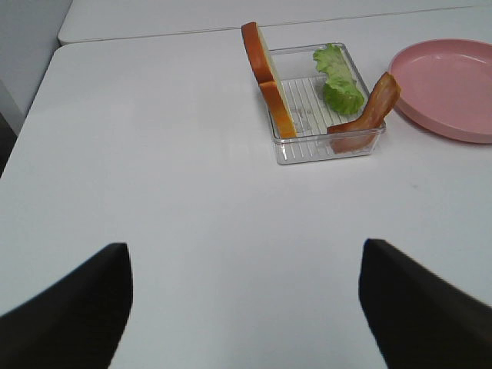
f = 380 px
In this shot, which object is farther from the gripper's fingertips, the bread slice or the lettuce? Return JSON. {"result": "lettuce"}
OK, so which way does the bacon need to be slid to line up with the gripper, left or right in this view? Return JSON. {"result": "left"}
